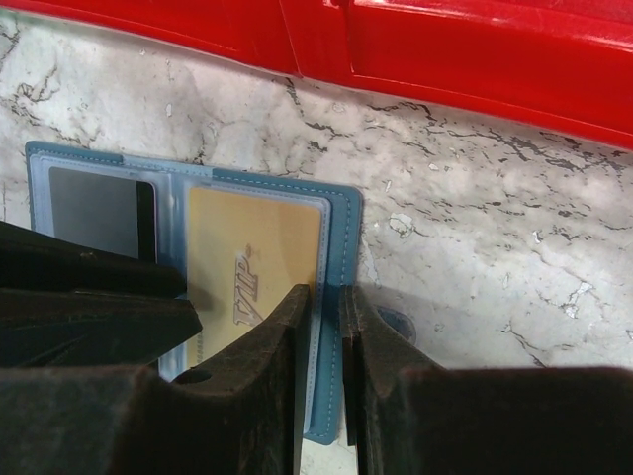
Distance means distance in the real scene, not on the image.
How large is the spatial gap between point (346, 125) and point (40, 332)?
0.109 meters

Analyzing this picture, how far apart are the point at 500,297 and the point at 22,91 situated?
21.6 cm

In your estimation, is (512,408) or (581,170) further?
(581,170)

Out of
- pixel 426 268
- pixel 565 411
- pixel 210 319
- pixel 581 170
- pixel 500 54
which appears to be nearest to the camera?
pixel 565 411

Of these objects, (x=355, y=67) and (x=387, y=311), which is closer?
(x=355, y=67)

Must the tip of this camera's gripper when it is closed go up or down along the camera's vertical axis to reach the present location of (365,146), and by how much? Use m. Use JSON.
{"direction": "up", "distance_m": 0.049}

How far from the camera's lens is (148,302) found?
15.2 cm

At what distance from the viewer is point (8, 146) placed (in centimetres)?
20.8

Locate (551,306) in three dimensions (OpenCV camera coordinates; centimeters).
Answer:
(7.3, 2.1, 12.8)

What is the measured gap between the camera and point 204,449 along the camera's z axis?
46mm

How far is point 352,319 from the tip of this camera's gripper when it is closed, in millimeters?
41

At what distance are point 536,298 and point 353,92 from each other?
88 mm

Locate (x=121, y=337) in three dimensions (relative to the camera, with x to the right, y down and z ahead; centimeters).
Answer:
(-6.3, 3.3, 14.3)

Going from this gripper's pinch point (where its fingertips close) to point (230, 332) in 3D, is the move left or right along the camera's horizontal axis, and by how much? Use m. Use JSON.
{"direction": "left", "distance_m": 0.038}

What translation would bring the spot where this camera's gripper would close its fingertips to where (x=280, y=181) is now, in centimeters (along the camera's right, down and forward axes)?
(-1.6, -3.9, 0.6)

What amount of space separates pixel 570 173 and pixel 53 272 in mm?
167

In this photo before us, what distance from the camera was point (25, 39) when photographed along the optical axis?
0.622 feet

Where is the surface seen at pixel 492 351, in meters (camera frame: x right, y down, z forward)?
(0.059, 0.038, 0.139)

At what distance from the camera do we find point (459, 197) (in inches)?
5.21

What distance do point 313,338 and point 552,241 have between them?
0.290 feet

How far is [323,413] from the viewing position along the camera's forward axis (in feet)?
0.547

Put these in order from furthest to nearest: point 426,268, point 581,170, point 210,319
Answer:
point 210,319
point 426,268
point 581,170

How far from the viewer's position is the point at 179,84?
0.164 m

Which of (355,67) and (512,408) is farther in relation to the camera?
(355,67)

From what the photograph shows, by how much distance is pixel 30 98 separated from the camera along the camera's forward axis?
19.6 centimetres

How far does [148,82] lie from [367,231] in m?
0.102

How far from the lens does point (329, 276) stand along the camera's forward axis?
153 millimetres
